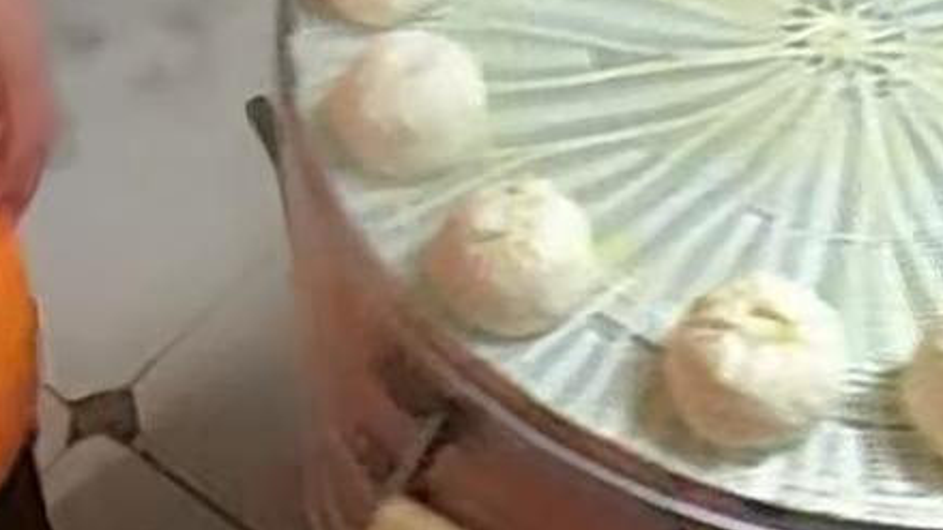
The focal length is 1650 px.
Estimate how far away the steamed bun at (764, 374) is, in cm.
67.3
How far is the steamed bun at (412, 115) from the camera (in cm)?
76.0
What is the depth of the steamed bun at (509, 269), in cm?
70.4
